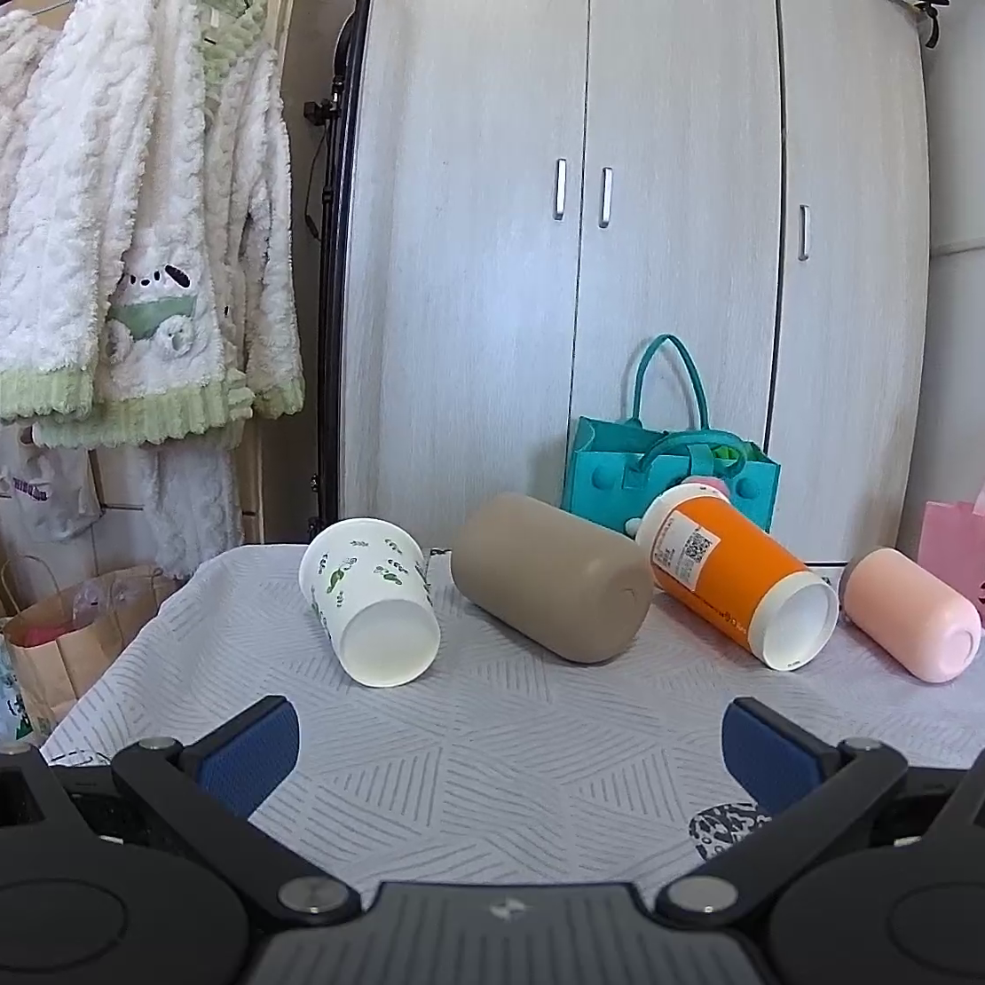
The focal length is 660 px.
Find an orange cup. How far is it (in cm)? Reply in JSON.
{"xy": [740, 575], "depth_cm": 36.3}
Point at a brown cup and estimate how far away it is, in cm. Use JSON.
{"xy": [551, 578], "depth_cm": 34.1}
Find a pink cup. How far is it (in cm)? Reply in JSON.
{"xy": [913, 615], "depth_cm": 34.7}
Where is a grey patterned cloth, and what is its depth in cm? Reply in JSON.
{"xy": [496, 737], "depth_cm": 28.4}
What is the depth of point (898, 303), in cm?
99.6
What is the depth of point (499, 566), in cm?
36.6
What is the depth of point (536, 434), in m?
1.005
